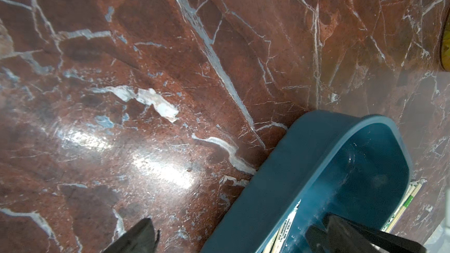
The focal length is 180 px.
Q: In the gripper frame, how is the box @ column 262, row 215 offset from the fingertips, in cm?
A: right by 1.7 centimeters, down by 3.3 centimeters, forward by 3.3 centimeters
